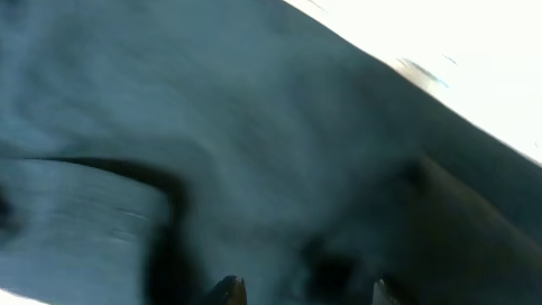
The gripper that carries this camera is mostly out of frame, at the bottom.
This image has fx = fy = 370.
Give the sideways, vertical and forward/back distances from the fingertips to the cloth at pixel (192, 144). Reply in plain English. The three-part move needed to put the fingertips on the cloth is 4.8 centimetres left, 1.6 centimetres up and 6.9 centimetres forward.
